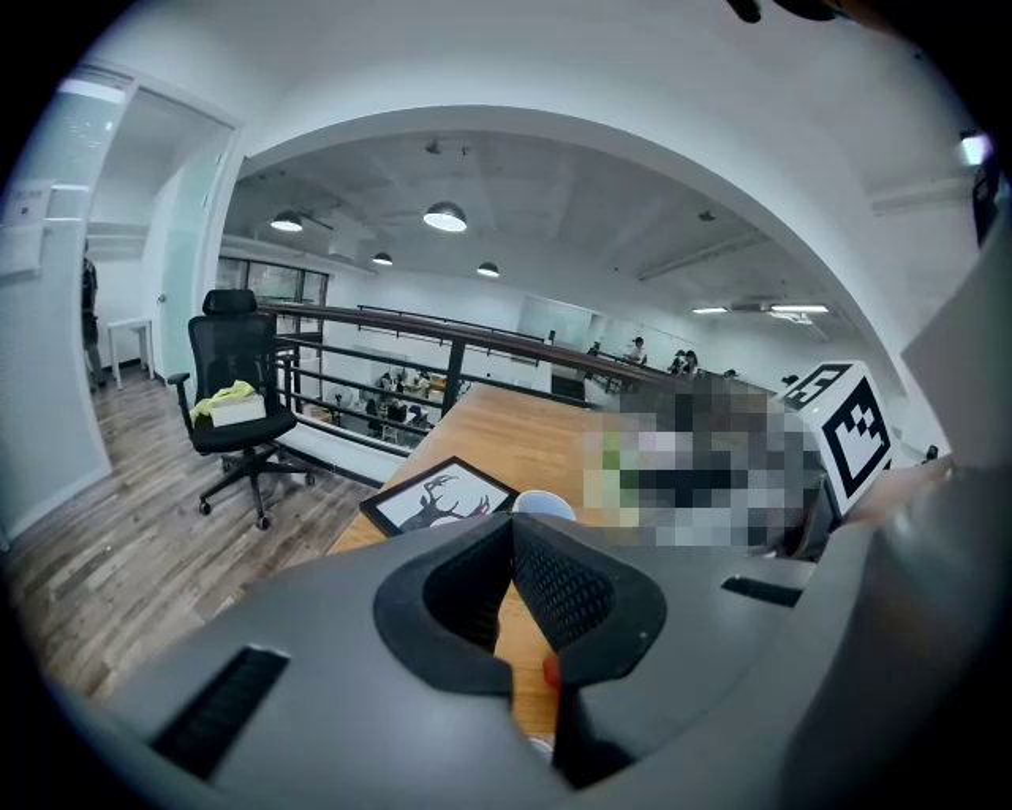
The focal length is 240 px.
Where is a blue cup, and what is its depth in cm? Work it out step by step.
Position in the image: (543, 507)
Edges: (515, 499), (572, 508)
Size in the image = √((572 − 515)² + (508 − 499)²) = 58 px
Real size ≈ 7.3 cm
Depth = focal length × real size ÷ size in the image = 240 × 7.3 ÷ 58 = 30.2 cm
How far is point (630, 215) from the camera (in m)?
3.502
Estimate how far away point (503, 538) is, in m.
0.096
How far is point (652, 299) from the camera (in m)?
5.686
